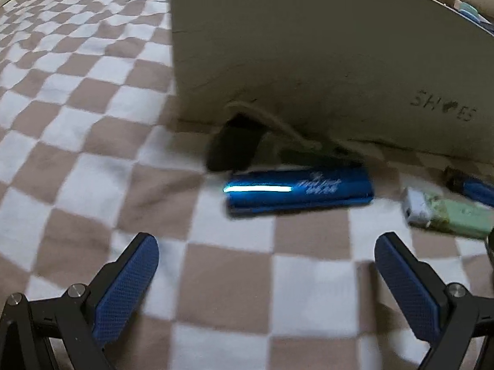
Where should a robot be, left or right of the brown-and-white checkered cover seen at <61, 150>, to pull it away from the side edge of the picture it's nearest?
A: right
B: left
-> A
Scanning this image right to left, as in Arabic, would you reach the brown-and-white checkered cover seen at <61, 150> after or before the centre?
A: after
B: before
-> A
